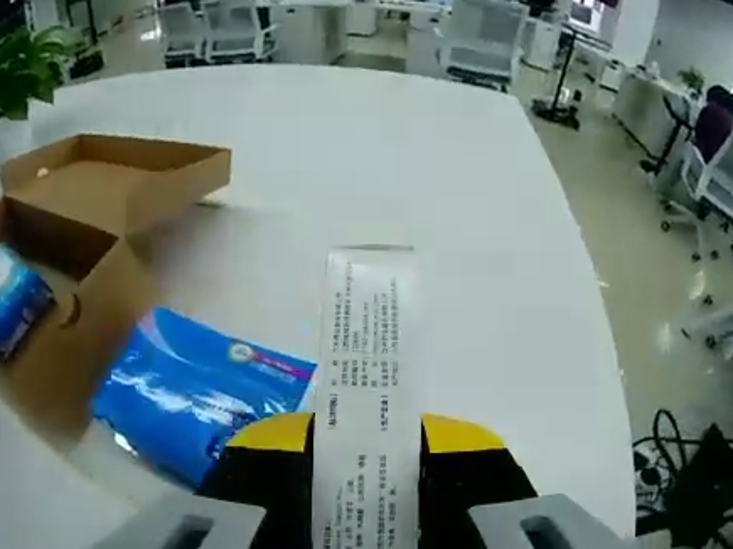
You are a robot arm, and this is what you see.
Which one is farther, camera-wise: pixel [329, 447] or pixel [115, 12]?
A: pixel [329, 447]
B: pixel [115, 12]
B
Which one is farther, camera-wise: pixel [492, 170] or pixel [411, 9]?
A: pixel [492, 170]
B: pixel [411, 9]
B
Which one is farther, camera-wise: pixel [523, 433] or pixel [245, 524]?
A: pixel [245, 524]
B: pixel [523, 433]
B
distance camera pixel [251, 0]
A: 46.4 cm
B: 450.0 cm
C: 210.9 cm
D: 98.9 cm
C
Distance, pixel [115, 12] to pixel [329, 447]?
A: 678.8 cm
B: 1238.8 cm
A
Measure pixel [245, 524] to pixel [492, 170], straight line.
A: 30.3 cm
B: 17.3 cm
C: 53.2 cm
C
Report the point-to-point distance between pixel [411, 9] and pixel [523, 433].
A: 155.3 cm
B: 78.0 cm
C: 309.5 cm
D: 616.7 cm
C
